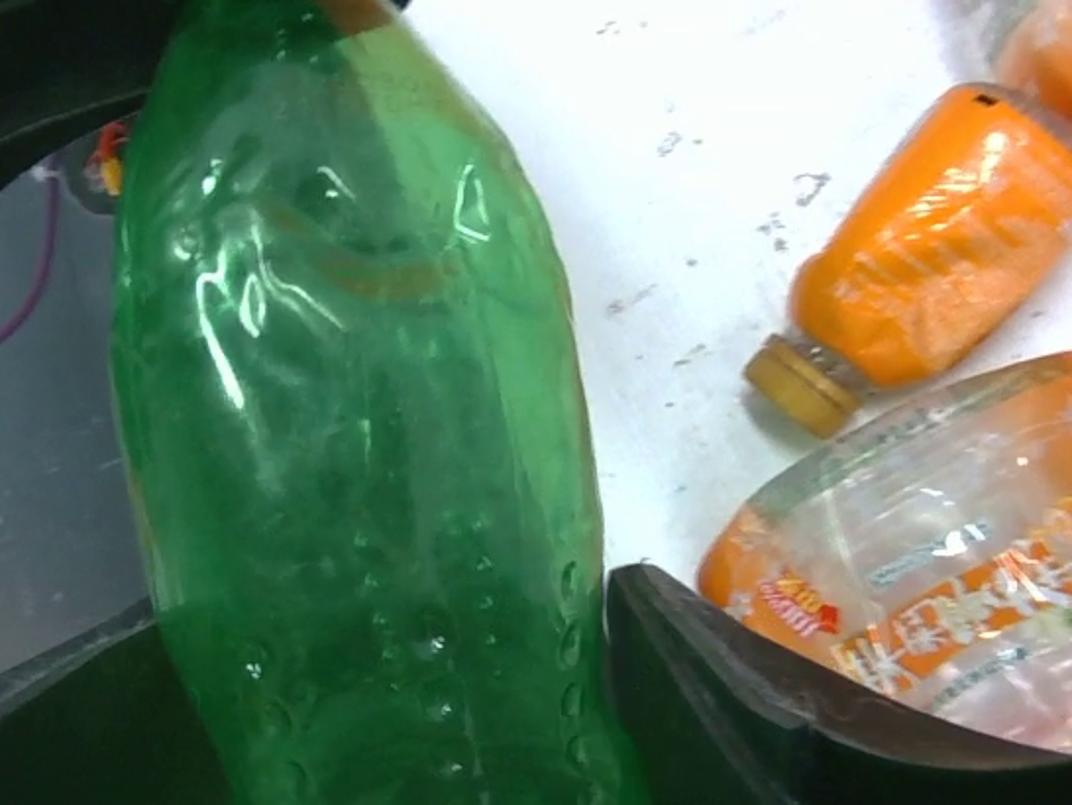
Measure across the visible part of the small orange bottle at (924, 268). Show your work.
Physical size ≈ 5.9 cm
Edge pixels: (854, 208), (993, 327)
Size in the image = sqrt((993 - 854)^2 + (327 - 208)^2) = 183 px
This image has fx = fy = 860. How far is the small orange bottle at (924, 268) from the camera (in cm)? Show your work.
Depth = focal length * physical size / size in the image = 860 * 5.9 / 183 = 27.7 cm
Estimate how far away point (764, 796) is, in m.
0.08
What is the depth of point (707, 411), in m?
0.34
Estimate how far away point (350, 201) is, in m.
0.09
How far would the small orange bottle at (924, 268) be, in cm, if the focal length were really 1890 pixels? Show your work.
Depth = focal length * physical size / size in the image = 1890 * 5.9 / 183 = 60.9 cm
